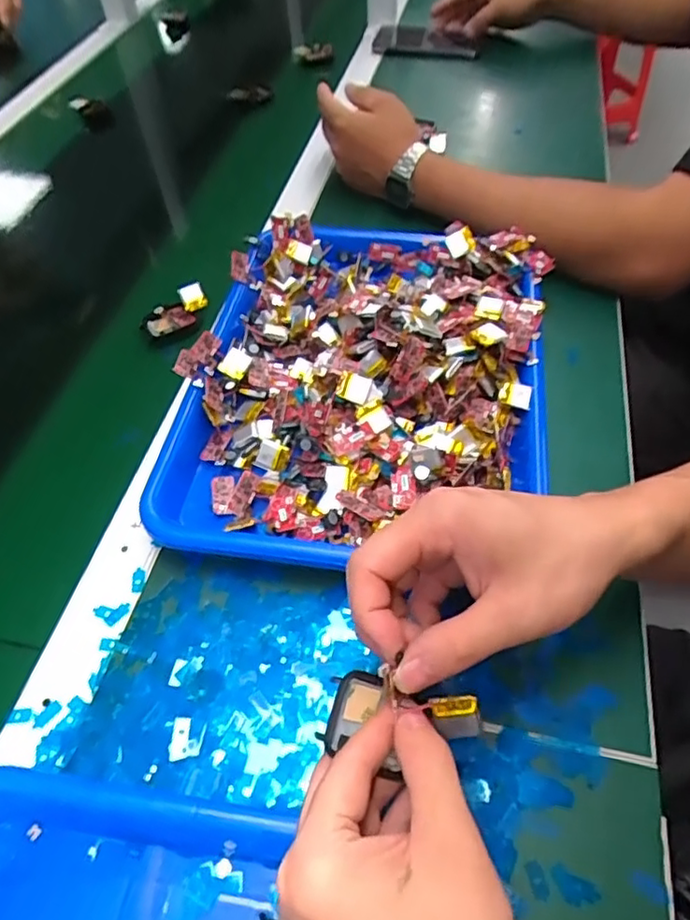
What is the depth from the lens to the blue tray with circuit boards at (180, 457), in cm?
45.7
